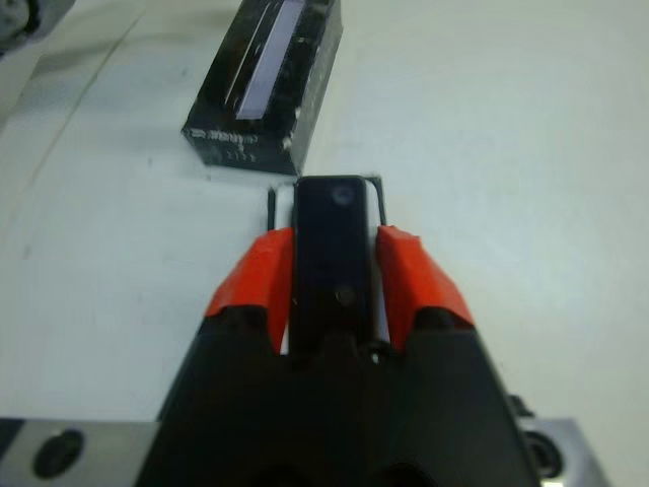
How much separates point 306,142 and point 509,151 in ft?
0.343

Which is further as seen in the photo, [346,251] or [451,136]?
[451,136]

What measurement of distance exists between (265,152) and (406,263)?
0.288 feet

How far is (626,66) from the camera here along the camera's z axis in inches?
6.79

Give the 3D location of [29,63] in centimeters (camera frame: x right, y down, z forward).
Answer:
(-22.0, -14.4, 20.7)

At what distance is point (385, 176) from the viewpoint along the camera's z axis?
155 millimetres

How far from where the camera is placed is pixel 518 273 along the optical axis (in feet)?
0.439

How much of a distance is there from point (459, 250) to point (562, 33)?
0.167 m

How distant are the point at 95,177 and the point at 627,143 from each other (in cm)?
28.5

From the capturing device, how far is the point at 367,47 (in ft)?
0.616

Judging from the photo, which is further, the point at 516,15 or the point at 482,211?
the point at 516,15

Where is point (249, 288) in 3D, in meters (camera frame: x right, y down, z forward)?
(-0.022, 0.007, 0.080)

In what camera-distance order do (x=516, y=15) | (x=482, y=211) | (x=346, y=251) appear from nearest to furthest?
(x=346, y=251) → (x=482, y=211) → (x=516, y=15)

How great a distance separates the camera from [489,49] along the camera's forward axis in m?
0.182

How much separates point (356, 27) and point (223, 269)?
17.6 cm

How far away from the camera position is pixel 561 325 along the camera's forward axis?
12.5cm

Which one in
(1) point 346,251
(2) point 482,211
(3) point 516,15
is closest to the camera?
(1) point 346,251

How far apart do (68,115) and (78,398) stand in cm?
17.0

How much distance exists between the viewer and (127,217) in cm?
15.5

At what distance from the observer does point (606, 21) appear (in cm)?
18.6

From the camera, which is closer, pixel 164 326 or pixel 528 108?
pixel 164 326

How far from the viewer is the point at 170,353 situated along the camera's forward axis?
130 mm

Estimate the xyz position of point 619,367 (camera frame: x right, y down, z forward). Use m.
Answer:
(0.114, 0.042, 0.119)
